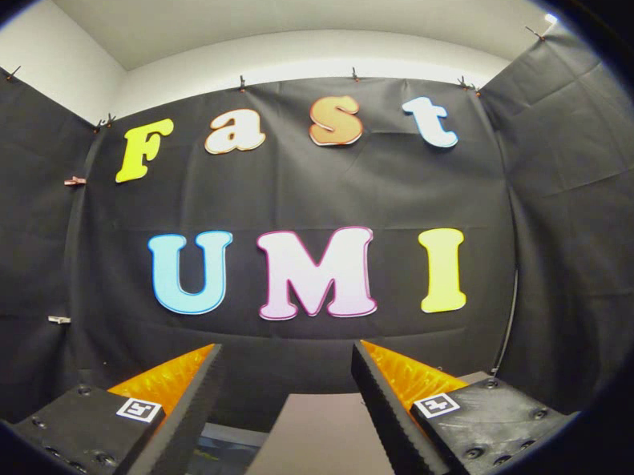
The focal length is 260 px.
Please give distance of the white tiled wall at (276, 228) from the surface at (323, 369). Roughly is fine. I don't see a white tiled wall.
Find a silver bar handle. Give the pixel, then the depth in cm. I can't answer that: there isn't a silver bar handle in the photo.
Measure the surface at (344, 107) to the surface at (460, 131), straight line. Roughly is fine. The real-world distance between the surface at (344, 107) and the surface at (460, 131) is approximately 49 cm.
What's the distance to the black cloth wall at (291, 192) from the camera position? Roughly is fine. The scene depth at the black cloth wall at (291, 192) is 85 cm.
